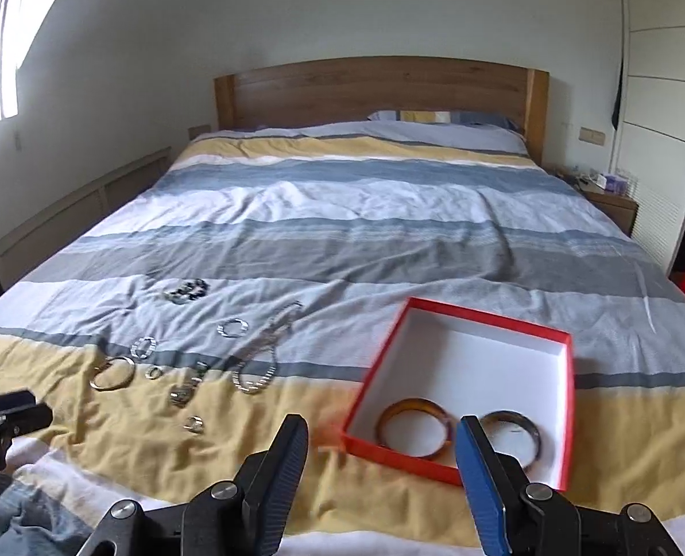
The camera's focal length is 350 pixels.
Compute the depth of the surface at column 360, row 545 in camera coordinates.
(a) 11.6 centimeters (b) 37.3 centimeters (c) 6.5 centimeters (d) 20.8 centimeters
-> (d)
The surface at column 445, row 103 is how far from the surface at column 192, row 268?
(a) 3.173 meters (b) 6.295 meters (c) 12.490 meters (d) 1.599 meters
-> (d)
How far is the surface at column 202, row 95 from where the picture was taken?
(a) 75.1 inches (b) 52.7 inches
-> (a)
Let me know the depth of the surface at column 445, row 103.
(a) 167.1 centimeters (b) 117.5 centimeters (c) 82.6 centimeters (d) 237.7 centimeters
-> (a)
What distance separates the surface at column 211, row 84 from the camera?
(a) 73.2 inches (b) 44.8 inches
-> (a)
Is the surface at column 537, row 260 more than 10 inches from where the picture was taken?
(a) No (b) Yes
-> (b)
